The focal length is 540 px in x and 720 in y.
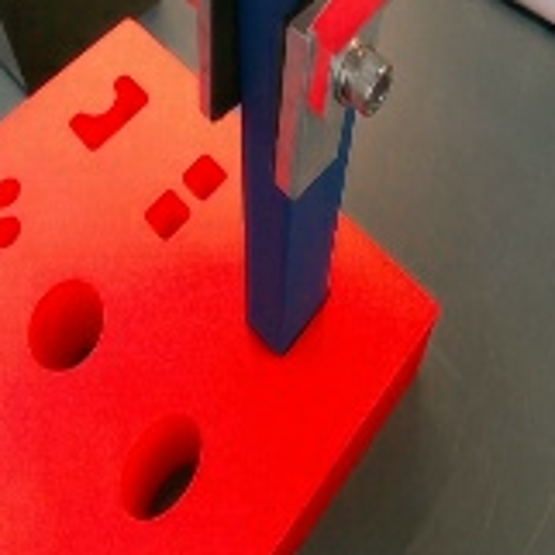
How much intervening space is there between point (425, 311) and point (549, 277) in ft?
0.346

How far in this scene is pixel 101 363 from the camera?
23.4cm

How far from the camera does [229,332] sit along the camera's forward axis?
0.239m

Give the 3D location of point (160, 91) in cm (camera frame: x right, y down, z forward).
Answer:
(-6.7, -8.0, 30.0)

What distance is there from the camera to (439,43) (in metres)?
0.384

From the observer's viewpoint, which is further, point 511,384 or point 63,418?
point 511,384

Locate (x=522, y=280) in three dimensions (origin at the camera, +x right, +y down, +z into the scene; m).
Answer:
(0.133, 0.001, 0.306)

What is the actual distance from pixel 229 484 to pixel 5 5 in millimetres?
263

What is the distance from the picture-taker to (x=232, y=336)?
0.784 feet

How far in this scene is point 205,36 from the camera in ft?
0.421

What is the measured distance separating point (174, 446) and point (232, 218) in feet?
0.278

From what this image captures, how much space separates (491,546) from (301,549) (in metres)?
0.084

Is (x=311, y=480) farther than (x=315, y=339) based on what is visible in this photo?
No

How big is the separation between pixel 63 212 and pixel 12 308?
0.045 m

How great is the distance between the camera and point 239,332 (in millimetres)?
239

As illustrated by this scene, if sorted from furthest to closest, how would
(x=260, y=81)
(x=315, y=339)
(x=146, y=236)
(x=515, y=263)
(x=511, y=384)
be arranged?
1. (x=515, y=263)
2. (x=511, y=384)
3. (x=146, y=236)
4. (x=315, y=339)
5. (x=260, y=81)

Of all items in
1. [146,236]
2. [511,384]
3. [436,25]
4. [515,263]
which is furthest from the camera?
[436,25]

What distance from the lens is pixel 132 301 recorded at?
0.246 meters

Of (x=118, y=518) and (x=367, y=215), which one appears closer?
(x=118, y=518)

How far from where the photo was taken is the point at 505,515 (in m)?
0.257

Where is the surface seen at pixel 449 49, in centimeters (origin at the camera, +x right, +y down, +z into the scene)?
(12.0, -12.0, 38.1)

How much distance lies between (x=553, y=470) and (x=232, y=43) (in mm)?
222

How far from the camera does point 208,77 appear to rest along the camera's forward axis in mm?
135
